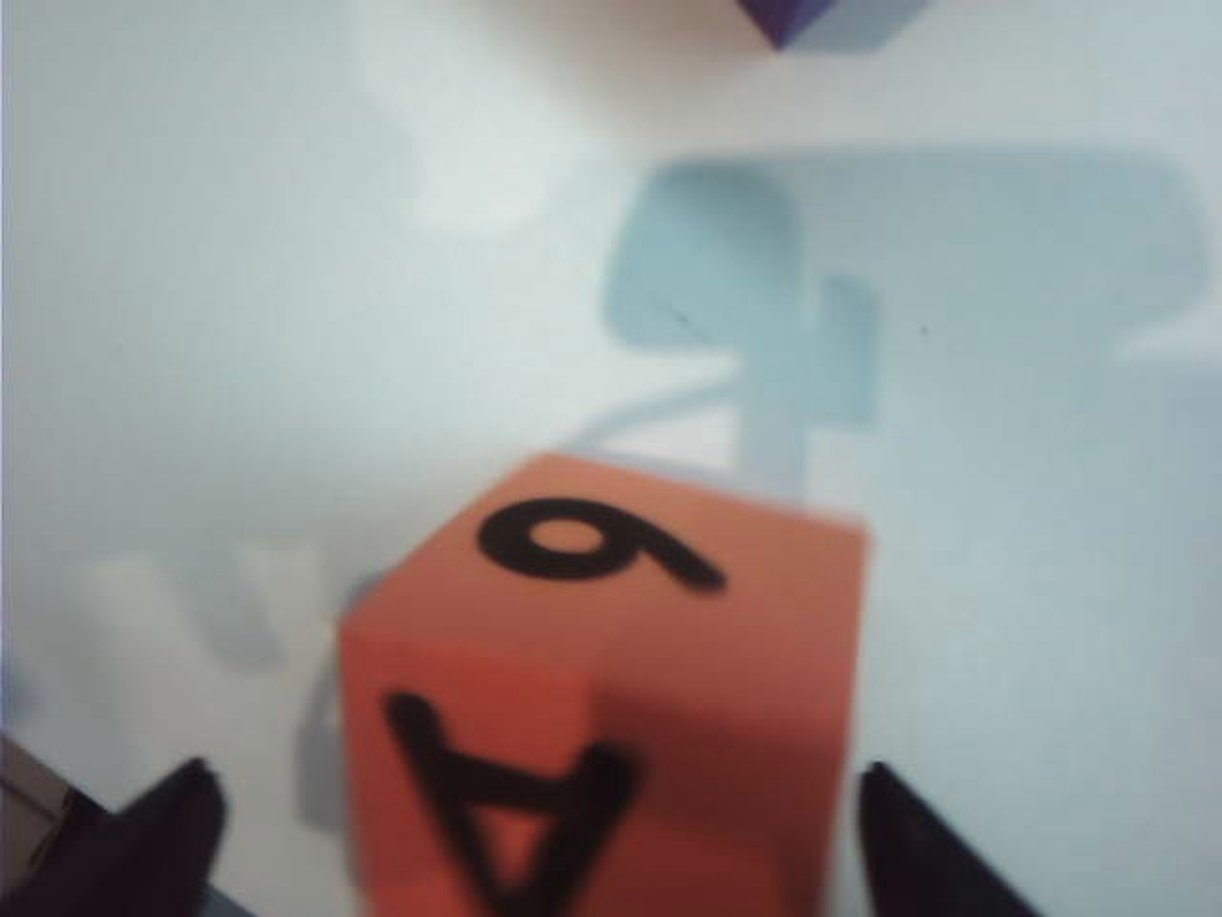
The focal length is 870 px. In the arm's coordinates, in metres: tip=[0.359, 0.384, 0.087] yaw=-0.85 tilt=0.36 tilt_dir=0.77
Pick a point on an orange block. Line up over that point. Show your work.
Orange block: at (715, 797)
Where the gripper would land: (540, 793)
Offset right in the image: about 0.018 m
Offset up in the image: about 0.007 m
Image right, in the arm's axes = (cos(yaw), sin(yaw)) = (cos(-0.85), sin(-0.85)) = (0.660, -0.751)
Image up, in the arm's axes = (-sin(yaw), cos(yaw)) = (0.751, 0.660)
Move = offset right * image right + offset up * image up = 0.018 * (0.660, -0.751) + 0.007 * (0.751, 0.660) = (0.017, -0.009) m
New position = tip + move = (0.359, 0.384) + (0.017, -0.009) = (0.376, 0.375) m
Distance to move = sqrt(0.017^2 + (-0.009)^2) = 0.019 m
Lined up before the move (within 0.02 m)? 0.019 < 0.02, so yes
